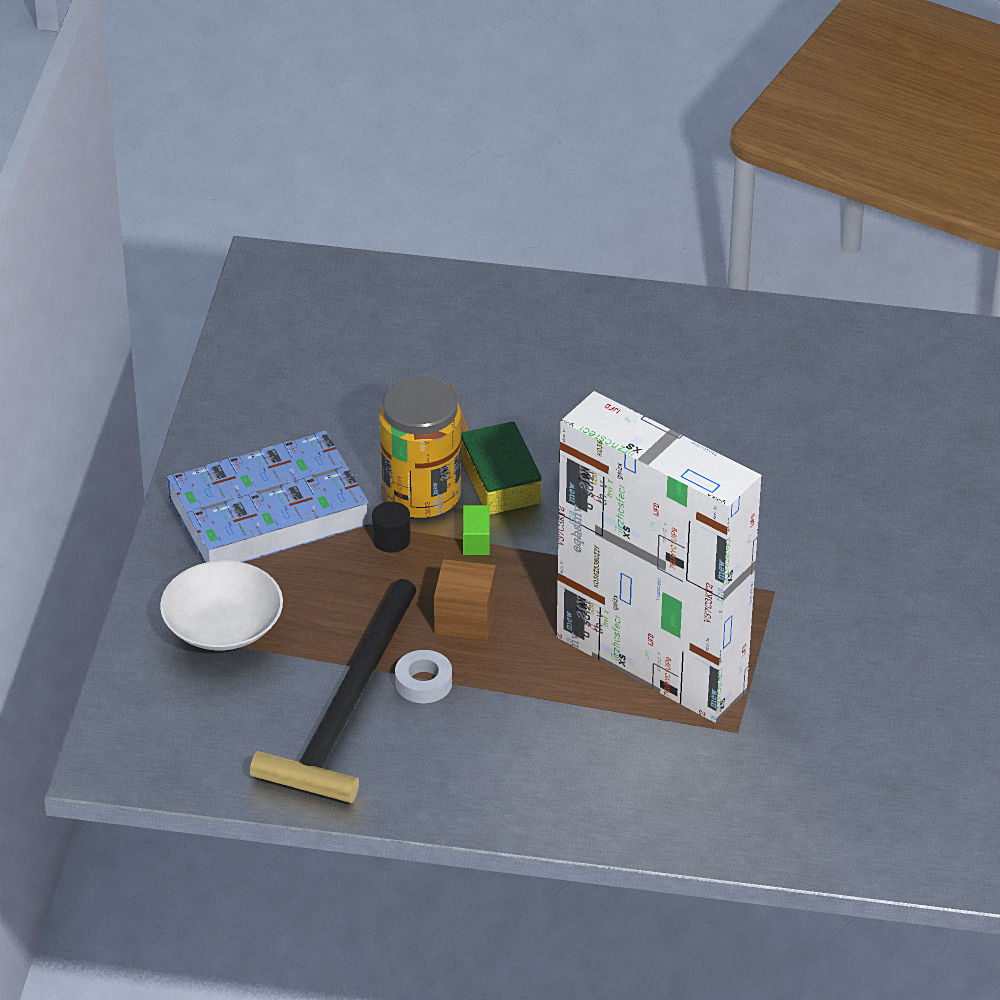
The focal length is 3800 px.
farther from camera: pixel (763, 0) or the cube at pixel (464, 599)?
Pixel (763, 0)
how far away is the book at pixel (268, 500) from the camera in this shot
Use meters.
Roughly 4.17 m
Which is nearer to the camera, would you say: pixel (854, 51) or pixel (478, 844)?
Pixel (478, 844)
Is it more than 1.8 m from the camera to the box at pixel (656, 555)? Reply YES or NO.
YES
What distance is pixel (420, 523) from the camera at in meters?
Roughly 4.19 m
Distance of the block at pixel (476, 530) from the lens in meters?
Roughly 4.14 m
